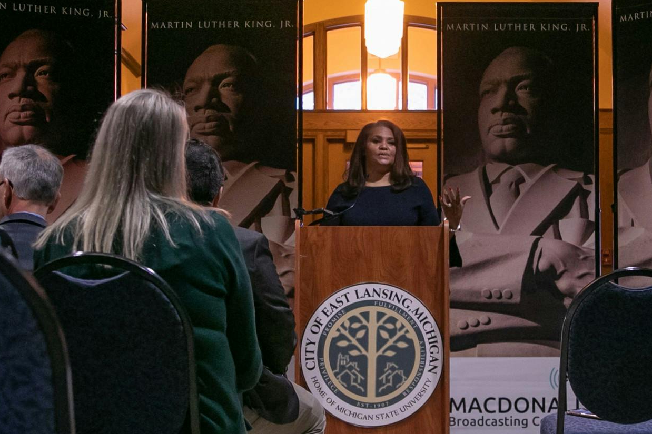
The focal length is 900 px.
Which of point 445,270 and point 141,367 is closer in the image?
point 141,367

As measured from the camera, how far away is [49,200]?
10.1 ft

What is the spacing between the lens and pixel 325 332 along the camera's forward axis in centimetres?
340

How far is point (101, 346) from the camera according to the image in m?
1.62

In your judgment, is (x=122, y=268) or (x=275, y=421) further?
(x=275, y=421)

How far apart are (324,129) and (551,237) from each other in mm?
4439

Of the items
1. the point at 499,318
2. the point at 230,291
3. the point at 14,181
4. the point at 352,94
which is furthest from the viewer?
the point at 352,94

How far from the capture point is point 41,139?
182 inches

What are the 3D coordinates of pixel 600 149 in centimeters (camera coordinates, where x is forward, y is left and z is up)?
(836, -259, 64)

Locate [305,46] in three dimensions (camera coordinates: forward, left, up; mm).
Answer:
(9154, 210, 1742)

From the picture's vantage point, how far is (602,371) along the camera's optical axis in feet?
7.55

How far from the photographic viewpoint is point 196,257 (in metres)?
1.82

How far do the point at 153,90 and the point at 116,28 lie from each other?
2859 millimetres

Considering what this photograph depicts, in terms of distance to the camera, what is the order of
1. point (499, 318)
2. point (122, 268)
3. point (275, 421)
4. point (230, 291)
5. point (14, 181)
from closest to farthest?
point (122, 268) → point (230, 291) → point (275, 421) → point (14, 181) → point (499, 318)

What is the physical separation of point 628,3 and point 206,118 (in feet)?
7.42

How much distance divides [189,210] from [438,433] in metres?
1.92

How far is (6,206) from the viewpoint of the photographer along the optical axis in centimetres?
308

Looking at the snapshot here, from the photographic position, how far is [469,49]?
4.61 meters

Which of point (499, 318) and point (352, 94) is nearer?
point (499, 318)

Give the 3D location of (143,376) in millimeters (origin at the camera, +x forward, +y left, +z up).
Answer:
(1629, 325, -286)

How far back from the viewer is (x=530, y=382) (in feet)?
13.6

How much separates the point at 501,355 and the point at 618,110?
1.41m

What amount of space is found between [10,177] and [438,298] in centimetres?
160
